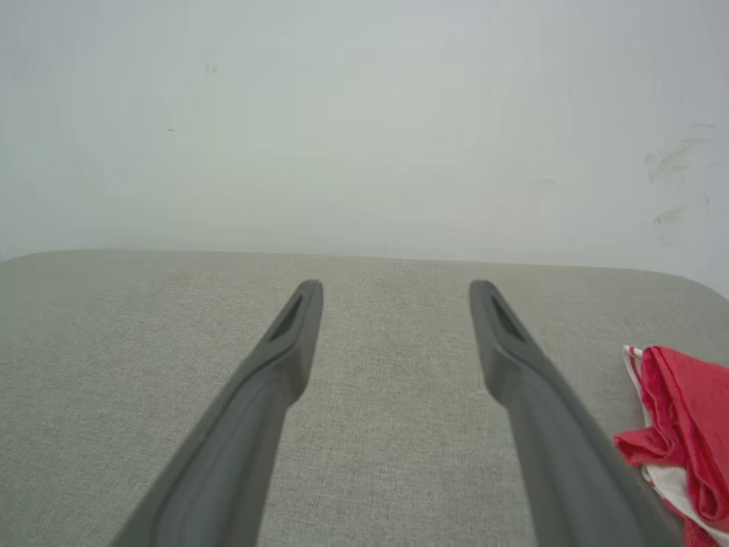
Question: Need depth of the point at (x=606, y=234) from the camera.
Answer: I'd say 0.600 m.

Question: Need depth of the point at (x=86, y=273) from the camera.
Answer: I'd say 0.556 m.

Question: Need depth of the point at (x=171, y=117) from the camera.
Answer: I'd say 0.671 m.

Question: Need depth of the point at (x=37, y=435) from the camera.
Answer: I'd say 0.299 m.

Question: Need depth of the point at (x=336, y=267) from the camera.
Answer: I'd say 0.512 m.

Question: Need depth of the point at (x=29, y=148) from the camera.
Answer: I'd say 0.775 m.

